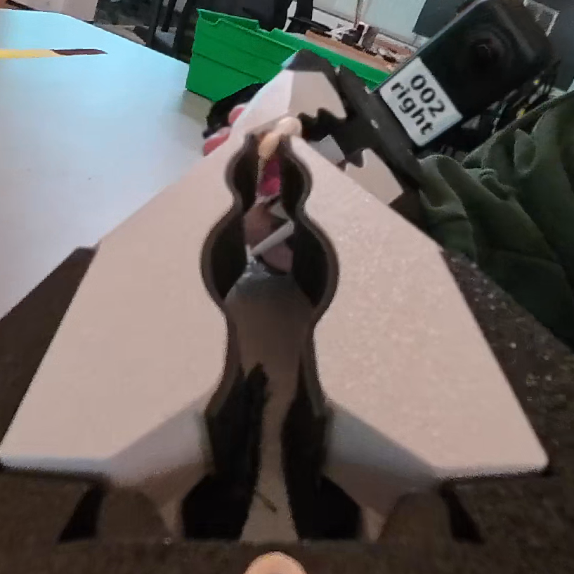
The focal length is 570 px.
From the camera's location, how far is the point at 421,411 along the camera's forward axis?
0.073 m

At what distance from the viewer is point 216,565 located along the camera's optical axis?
0.183 feet

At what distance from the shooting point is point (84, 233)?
314mm

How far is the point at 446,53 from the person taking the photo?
268mm

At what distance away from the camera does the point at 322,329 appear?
0.271 feet

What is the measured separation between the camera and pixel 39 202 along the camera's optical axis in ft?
1.064

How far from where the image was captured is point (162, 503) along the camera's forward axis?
0.247 ft

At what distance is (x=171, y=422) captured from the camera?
7.1cm

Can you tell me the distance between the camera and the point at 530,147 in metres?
0.434

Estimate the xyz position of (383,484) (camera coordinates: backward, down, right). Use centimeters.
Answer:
(-7.3, 2.3, 1.1)

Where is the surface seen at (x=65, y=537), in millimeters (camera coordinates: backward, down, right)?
(-61, 25, -23)

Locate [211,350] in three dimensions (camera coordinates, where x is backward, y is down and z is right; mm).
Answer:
(-79, 8, -11)
